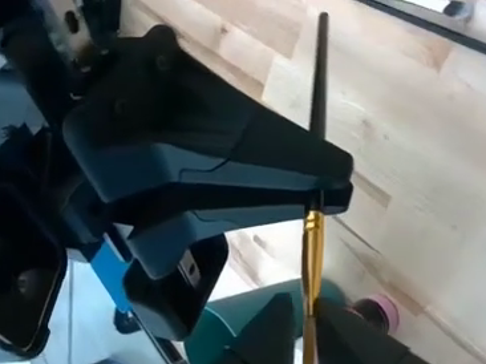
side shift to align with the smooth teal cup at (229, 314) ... Left by 35 millimetres
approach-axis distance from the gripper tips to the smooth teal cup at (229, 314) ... 166 millimetres
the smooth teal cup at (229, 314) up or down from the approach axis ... Down
